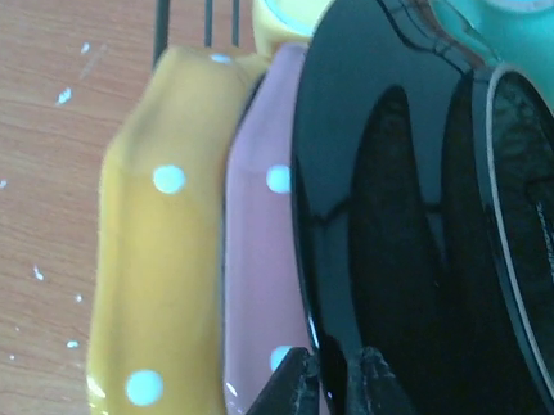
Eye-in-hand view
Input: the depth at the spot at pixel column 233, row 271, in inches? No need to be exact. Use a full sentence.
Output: Relative to the camera, the spot at pixel column 233, row 271 sits at a depth of 4 in.
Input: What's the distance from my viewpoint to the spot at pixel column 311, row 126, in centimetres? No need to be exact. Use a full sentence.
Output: The spot at pixel column 311, row 126 sits 11 cm from the camera.
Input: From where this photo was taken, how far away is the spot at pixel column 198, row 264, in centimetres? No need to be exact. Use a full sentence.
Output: Along the camera's viewing axis, the spot at pixel column 198, row 264 is 12 cm out.
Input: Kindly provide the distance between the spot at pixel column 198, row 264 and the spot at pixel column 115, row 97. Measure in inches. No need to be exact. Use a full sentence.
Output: Measured in 3D, the distance from the spot at pixel column 198, row 264 to the spot at pixel column 115, row 97 is 11 in.
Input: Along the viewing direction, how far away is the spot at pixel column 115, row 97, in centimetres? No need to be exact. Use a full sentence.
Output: Along the camera's viewing axis, the spot at pixel column 115, row 97 is 35 cm out.
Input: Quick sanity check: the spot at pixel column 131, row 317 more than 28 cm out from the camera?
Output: Nope
